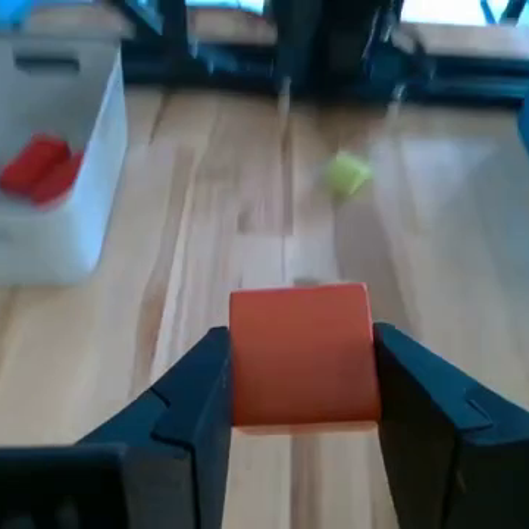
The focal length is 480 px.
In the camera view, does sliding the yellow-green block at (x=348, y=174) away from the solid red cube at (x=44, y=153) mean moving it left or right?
right
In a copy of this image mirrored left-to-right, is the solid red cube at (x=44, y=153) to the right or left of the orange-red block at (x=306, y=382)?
right
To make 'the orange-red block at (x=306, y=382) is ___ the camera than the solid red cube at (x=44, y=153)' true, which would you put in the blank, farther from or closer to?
closer to
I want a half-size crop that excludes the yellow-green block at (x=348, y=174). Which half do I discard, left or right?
right
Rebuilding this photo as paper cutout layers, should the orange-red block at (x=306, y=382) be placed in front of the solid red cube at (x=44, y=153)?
yes
